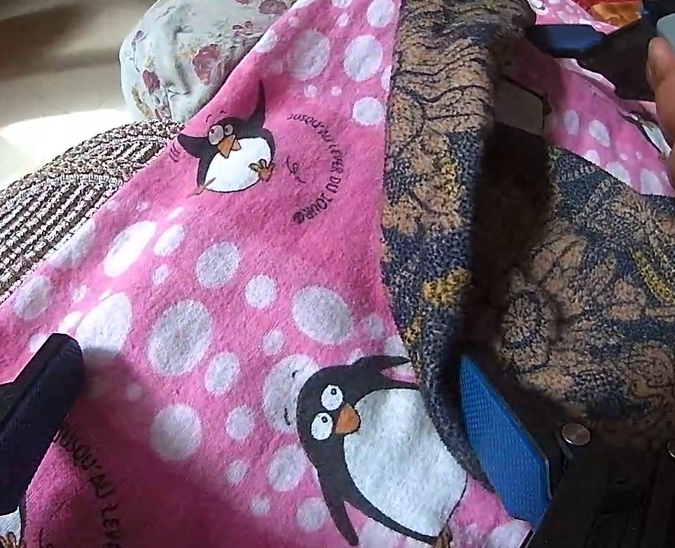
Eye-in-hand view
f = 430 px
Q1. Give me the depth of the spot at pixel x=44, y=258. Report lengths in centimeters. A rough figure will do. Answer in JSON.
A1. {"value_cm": 13}

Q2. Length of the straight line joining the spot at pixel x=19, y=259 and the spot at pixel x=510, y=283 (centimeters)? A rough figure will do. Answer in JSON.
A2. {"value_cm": 17}

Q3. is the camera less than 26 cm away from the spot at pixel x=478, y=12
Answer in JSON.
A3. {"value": true}

